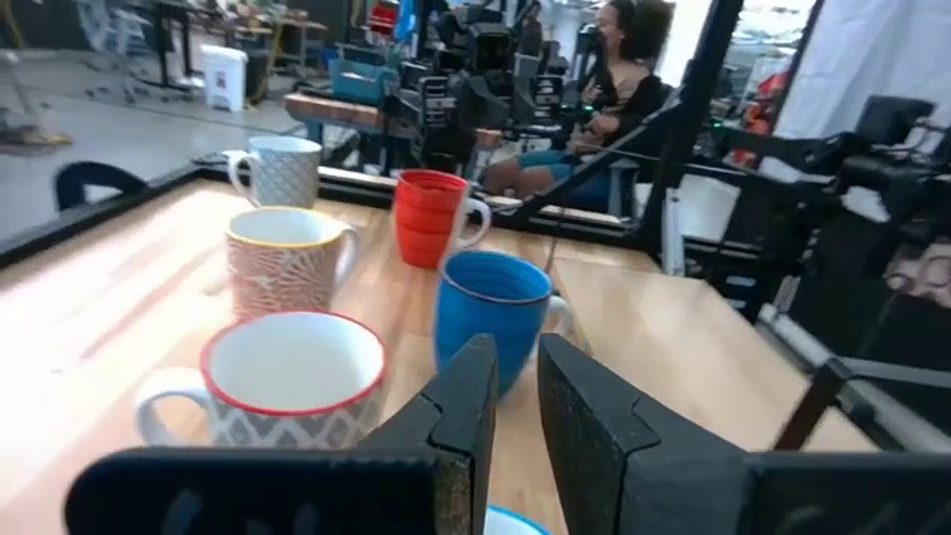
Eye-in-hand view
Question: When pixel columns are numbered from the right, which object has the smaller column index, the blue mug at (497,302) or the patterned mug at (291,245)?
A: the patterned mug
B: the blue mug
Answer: B

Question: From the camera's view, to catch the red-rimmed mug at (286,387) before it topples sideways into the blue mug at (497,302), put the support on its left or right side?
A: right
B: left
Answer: A

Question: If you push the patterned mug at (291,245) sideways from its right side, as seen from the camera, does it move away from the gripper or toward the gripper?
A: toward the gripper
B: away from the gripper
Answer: B

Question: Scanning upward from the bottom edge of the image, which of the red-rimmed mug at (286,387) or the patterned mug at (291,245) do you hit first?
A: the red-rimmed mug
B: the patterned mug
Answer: A

